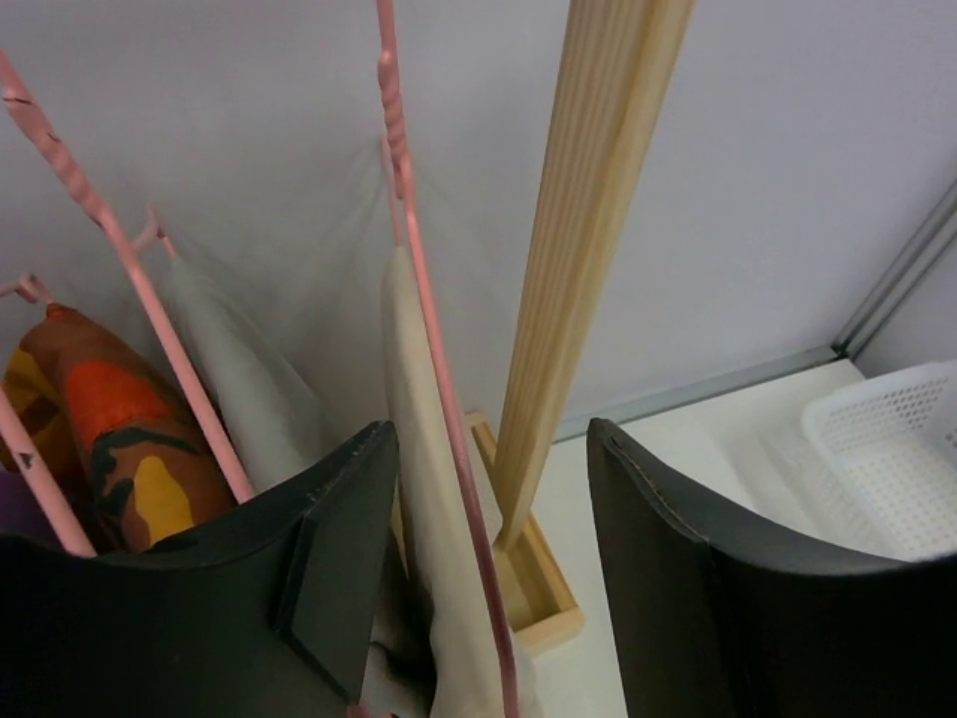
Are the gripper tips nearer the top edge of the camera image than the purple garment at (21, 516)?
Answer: yes
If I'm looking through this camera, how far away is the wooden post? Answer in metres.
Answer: 0.19
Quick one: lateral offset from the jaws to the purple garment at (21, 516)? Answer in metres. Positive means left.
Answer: 0.22
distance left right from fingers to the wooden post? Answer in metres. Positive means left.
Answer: -0.04
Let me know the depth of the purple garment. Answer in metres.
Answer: 0.27
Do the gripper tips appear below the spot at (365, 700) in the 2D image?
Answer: no
